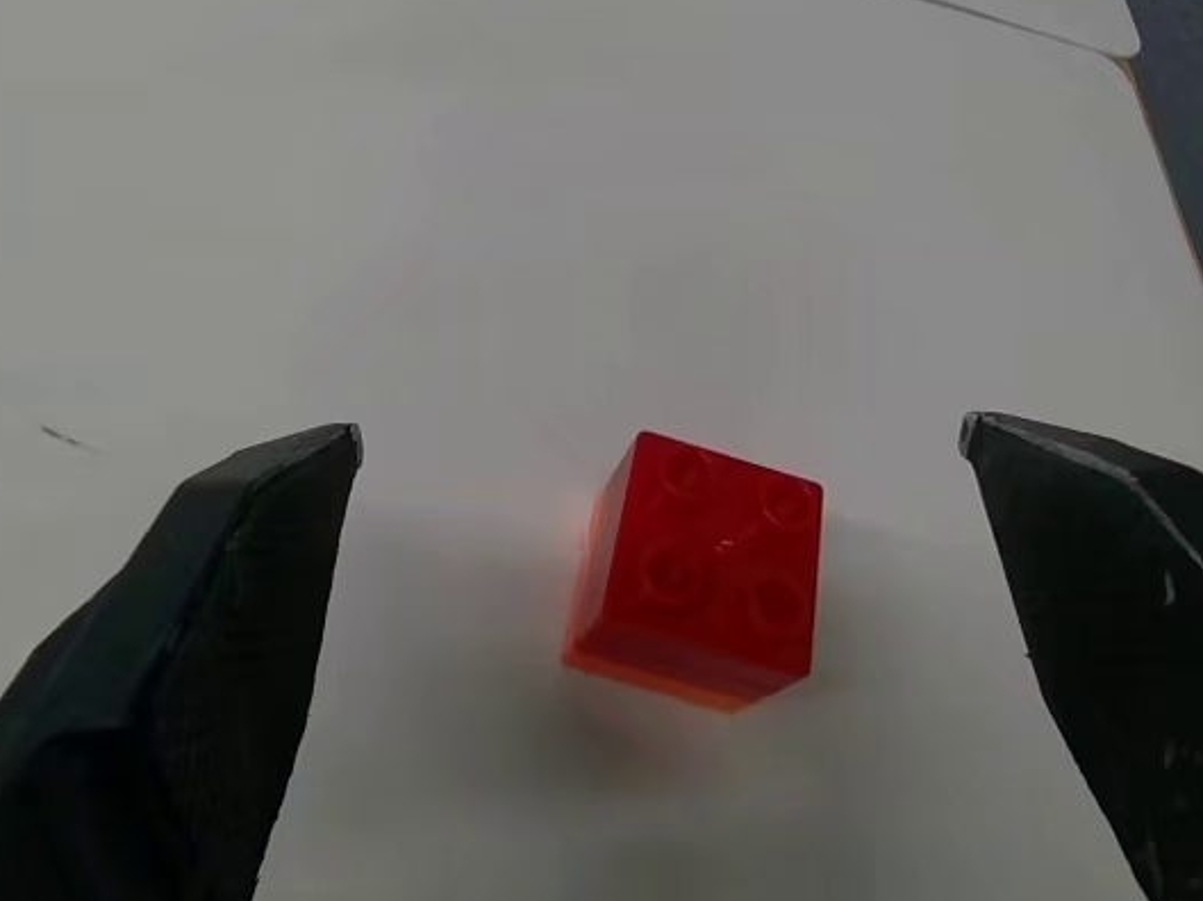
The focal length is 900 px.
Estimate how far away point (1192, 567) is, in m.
0.065
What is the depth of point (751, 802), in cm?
13.0
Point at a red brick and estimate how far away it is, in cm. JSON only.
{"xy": [697, 565], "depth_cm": 11.9}
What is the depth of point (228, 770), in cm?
6.7
